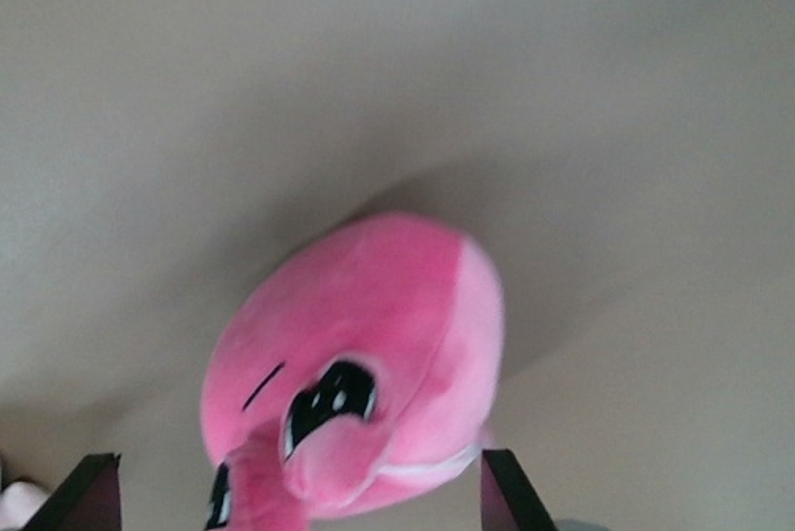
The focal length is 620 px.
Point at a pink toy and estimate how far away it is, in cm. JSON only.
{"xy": [349, 384], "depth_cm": 23.3}
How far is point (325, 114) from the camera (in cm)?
36.3
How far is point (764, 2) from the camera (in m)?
0.317
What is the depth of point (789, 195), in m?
0.353
